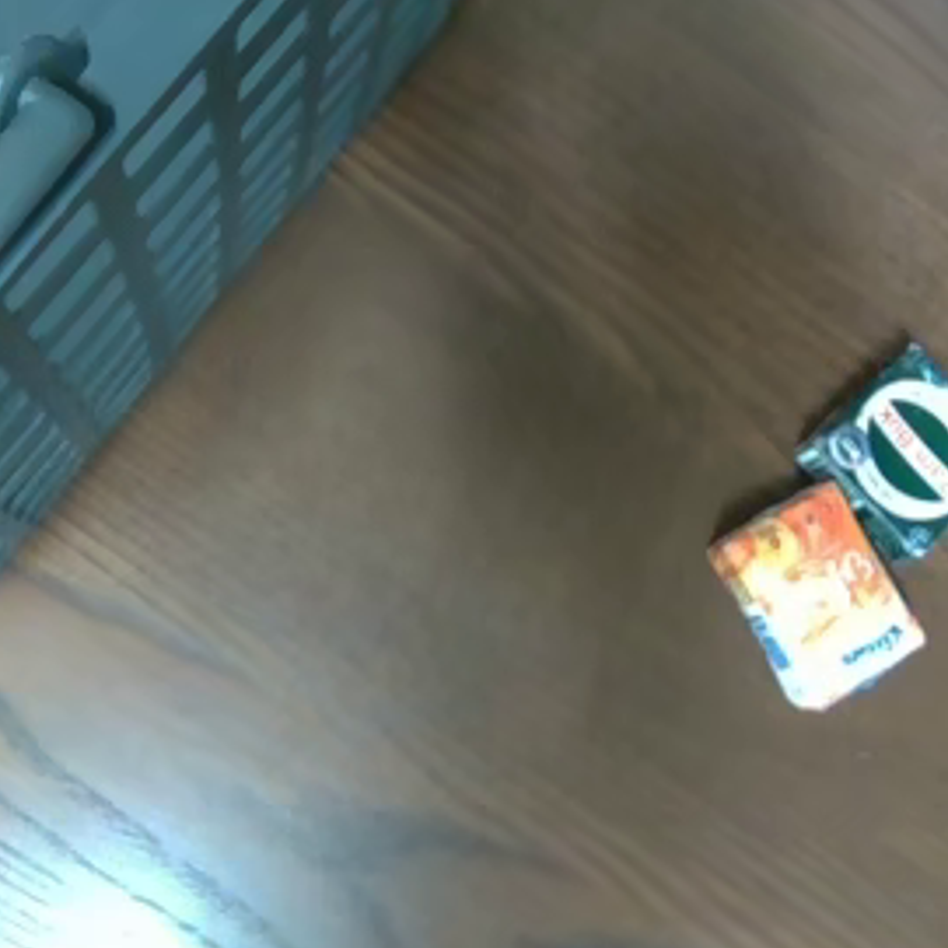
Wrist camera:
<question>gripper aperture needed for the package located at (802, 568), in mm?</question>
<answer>53 millimeters</answer>
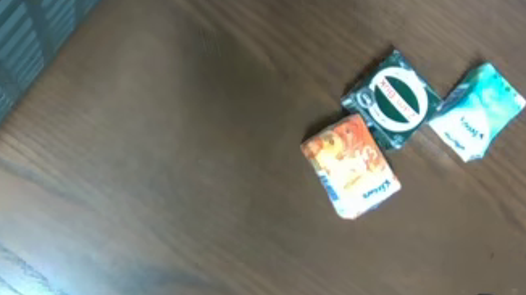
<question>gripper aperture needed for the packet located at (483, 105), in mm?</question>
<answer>50 millimeters</answer>
